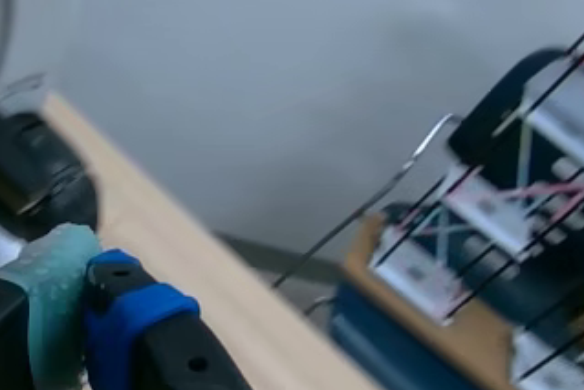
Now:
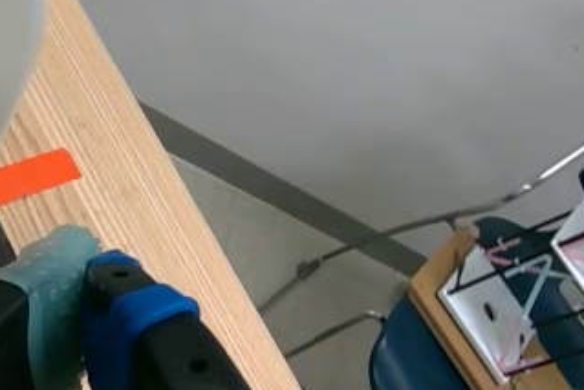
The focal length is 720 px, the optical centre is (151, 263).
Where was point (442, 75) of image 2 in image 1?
[312, 103]
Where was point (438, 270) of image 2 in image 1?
[361, 250]
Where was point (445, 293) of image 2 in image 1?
[373, 267]
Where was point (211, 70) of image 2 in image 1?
[124, 152]
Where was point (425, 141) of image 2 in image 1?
[318, 163]
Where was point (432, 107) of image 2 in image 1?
[314, 131]
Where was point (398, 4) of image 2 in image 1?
[259, 55]
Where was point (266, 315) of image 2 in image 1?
hidden
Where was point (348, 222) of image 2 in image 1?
[278, 254]
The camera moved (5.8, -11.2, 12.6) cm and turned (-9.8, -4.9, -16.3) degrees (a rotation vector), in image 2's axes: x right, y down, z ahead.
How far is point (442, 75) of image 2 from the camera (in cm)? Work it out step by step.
Match in image 1: (312, 103)
Lens distortion: small
With the camera's turn undone = (312, 103) rotated by (9.8, 4.9, 16.3) degrees = (447, 29)
Disparity in y = 29 - 75 = -46 px
Pixels from centre = 29 - 263 = -234 px
Depth = (focal length * move down - pixels from centre * move ahead) / disparity = (720 * (-11.2) - (-234) * 12.6) / (-46) = (-8064 - (-2948.4)) / (-46) = -5115.6 / (-46) = 111.2 cm
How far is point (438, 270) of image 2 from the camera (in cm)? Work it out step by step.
Match in image 1: (361, 250)
Lens distortion: small
With the camera's turn undone = (361, 250) rotated by (9.8, 4.9, 16.3) degrees = (444, 196)
Disparity in y = 196 - 270 = -74 px
Pixels from centre = 196 - 263 = -67 px
Depth = (focal length * move down - pixels from centre * move ahead) / disparity = (720 * (-11.2) - (-67) * 12.6) / (-74) = (-8064 - (-844.2)) / (-74) = -7219.8 / (-74) = 97.6 cm
